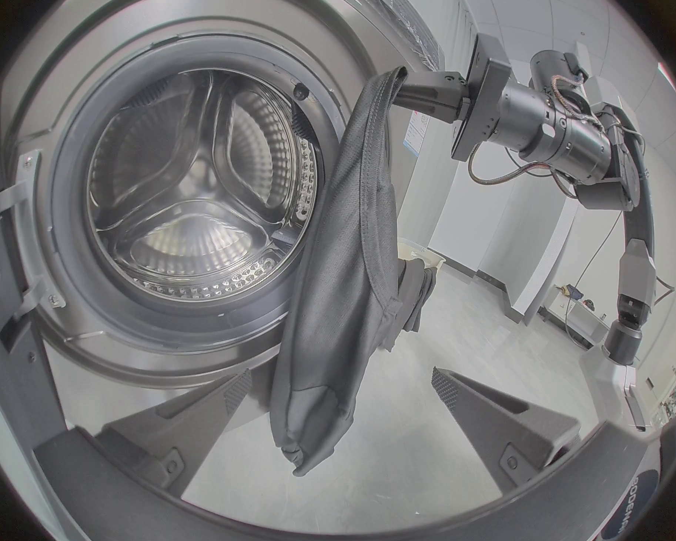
depth of pixel (302, 206) ... 50.5 cm.
nearest pick (pixel (423, 416), pixel (163, 318)) ... Pixel (163, 318).
farther item, pixel (434, 183) vs pixel (206, 315) ... Pixel (434, 183).
camera range to pixel (196, 250) ... 38.9 cm.
pixel (423, 416) ↔ pixel (434, 183) distance ... 188.8 cm.
pixel (506, 358) z-depth ... 81.2 cm.
